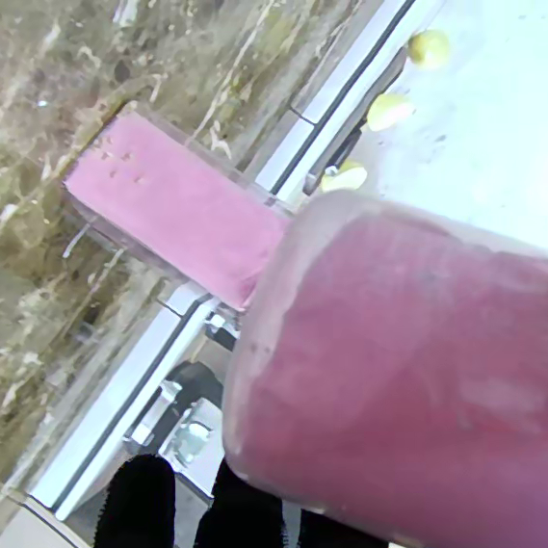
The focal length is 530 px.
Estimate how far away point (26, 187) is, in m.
0.221
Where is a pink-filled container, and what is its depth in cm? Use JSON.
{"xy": [175, 204], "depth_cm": 24.5}
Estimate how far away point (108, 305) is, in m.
0.384
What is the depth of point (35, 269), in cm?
26.6
